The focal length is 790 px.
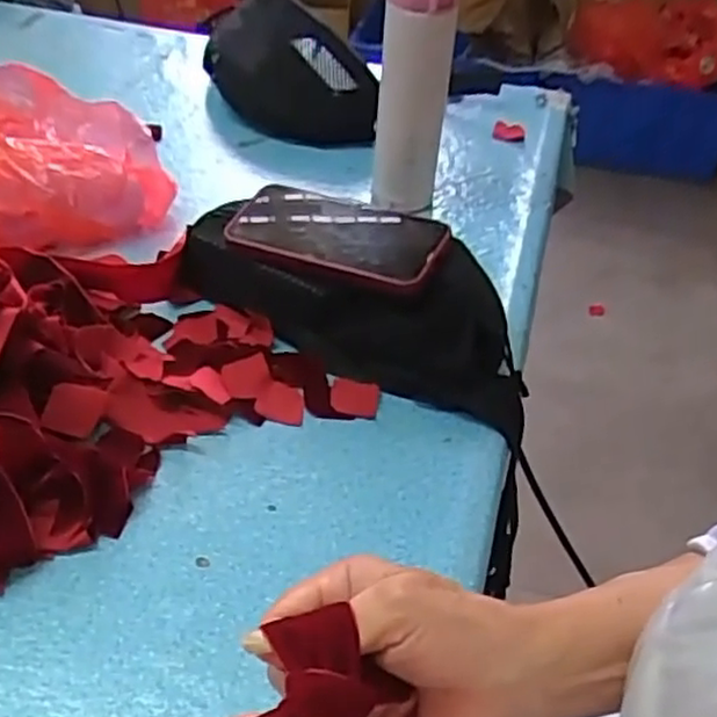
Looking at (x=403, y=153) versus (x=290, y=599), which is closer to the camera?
(x=290, y=599)

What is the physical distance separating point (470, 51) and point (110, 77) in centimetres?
153.8

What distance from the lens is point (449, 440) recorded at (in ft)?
1.847

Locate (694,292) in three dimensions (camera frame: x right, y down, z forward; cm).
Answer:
(81.2, -14.5, 198.5)

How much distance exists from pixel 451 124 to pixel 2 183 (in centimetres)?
48.3

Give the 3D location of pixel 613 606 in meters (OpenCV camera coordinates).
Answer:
(0.114, 0.112, 0.343)

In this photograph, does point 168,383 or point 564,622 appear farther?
point 168,383

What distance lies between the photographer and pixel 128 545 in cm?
47.4

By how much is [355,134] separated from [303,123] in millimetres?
62

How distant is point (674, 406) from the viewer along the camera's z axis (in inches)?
67.48

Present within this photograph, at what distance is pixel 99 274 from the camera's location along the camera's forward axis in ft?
2.052

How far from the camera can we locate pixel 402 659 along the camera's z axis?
0.301 m

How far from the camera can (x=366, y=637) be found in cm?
30.1

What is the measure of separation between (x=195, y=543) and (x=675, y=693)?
0.971 feet

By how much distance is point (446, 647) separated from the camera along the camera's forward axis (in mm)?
298

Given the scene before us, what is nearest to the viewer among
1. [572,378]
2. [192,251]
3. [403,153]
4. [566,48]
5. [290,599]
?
[290,599]

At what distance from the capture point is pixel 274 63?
90.7 centimetres

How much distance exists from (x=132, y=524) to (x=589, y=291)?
161.5cm

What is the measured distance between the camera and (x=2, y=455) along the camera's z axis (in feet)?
1.587

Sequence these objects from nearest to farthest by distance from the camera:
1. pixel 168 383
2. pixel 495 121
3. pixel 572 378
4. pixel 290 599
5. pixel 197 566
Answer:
pixel 290 599 < pixel 197 566 < pixel 168 383 < pixel 495 121 < pixel 572 378

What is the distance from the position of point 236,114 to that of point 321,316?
0.427m

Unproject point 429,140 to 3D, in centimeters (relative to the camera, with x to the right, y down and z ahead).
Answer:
(6.3, -18.9, 75.2)
